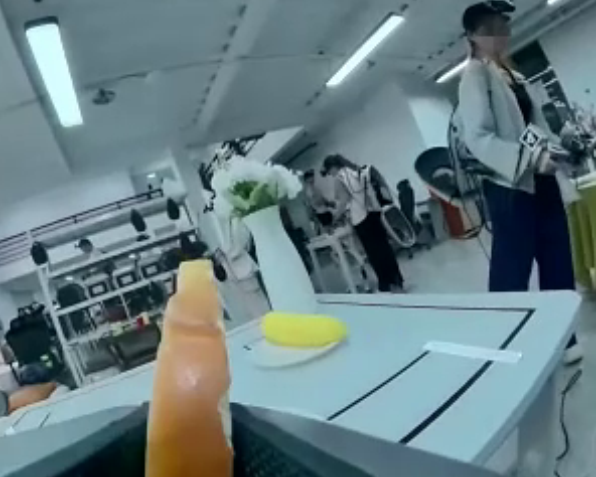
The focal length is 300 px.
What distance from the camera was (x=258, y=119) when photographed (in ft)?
15.10

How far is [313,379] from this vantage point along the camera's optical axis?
37.0 cm

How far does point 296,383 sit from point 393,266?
3.20 meters

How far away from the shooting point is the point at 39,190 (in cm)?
289.4

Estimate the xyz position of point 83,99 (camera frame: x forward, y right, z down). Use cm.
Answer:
(235.1, -200.3, -145.4)

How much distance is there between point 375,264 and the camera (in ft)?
11.15

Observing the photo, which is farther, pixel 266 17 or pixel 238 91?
pixel 238 91

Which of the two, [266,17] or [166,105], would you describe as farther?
[166,105]

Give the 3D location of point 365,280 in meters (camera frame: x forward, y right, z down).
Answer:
(3.753, 0.810, 0.493)

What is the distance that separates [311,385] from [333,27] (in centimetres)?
380.1

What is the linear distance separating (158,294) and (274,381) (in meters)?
3.18

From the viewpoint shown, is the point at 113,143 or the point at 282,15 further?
the point at 113,143

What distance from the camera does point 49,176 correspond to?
2968 mm

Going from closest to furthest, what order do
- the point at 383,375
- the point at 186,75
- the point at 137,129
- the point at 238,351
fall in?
1. the point at 383,375
2. the point at 238,351
3. the point at 186,75
4. the point at 137,129

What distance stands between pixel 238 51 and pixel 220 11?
50.2 centimetres

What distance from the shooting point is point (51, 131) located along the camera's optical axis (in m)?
2.21

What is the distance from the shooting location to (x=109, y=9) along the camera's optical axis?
1.63 m

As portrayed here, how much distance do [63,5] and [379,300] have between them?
2486 mm

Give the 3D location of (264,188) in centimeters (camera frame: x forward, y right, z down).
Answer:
(57.9, -6.0, -9.6)

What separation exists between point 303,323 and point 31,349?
3.79 metres

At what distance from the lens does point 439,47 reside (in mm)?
4533

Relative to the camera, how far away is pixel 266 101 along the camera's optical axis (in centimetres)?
428.1

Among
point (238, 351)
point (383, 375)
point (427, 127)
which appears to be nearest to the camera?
point (383, 375)
